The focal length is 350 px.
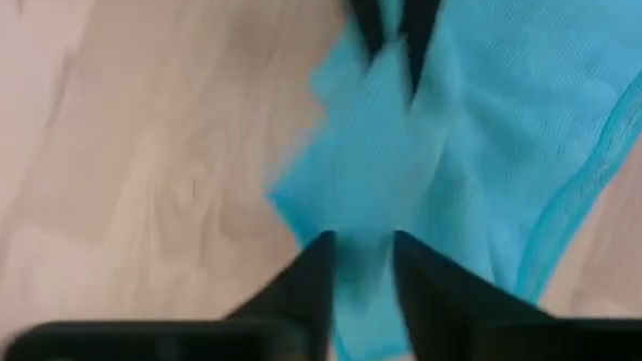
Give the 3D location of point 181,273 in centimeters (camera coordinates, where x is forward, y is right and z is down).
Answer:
(18.3, -7.2, 4.8)

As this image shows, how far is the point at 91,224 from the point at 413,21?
0.183 metres

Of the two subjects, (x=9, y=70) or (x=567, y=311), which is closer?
(x=567, y=311)

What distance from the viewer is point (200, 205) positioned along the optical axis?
0.183 meters

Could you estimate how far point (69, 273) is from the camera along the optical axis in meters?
0.187

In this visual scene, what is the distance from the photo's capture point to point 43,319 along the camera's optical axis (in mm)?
188

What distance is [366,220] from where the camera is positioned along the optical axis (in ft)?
0.539

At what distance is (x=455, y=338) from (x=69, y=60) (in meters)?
0.222

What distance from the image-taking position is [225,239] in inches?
7.18

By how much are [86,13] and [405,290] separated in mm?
211

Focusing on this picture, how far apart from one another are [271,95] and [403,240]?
0.377 ft

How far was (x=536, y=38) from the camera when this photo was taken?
6.82 inches

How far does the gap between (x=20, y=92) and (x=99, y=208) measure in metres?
0.075

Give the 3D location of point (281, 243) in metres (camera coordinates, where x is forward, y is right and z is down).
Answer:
(0.180, -0.020, 0.032)

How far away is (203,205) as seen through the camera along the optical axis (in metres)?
0.183

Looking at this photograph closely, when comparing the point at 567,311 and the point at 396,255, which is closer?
the point at 396,255

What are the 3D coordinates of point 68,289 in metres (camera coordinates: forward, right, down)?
(0.187, -0.133, 0.057)

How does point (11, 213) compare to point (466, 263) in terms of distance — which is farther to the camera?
point (11, 213)

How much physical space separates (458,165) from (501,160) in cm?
2.2

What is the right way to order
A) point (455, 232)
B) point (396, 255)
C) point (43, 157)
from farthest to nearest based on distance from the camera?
point (43, 157)
point (455, 232)
point (396, 255)

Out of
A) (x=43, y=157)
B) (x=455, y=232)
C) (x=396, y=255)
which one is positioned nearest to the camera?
(x=396, y=255)

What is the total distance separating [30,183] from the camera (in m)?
0.190

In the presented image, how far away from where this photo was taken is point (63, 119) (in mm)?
189
